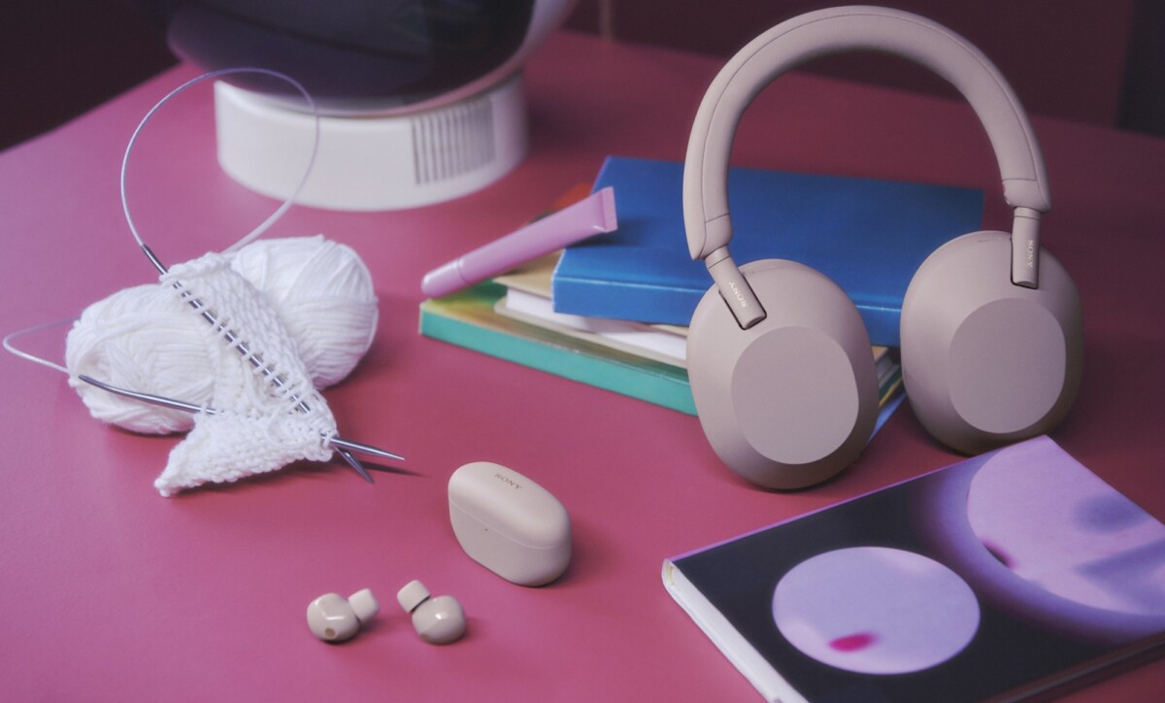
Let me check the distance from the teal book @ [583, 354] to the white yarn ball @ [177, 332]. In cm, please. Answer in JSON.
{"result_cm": 17.5}

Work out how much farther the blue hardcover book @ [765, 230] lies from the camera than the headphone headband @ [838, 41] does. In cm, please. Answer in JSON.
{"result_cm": 10.9}

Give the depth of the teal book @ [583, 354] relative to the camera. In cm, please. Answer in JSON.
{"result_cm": 77.0}

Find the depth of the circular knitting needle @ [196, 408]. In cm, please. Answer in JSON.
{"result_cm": 71.7}

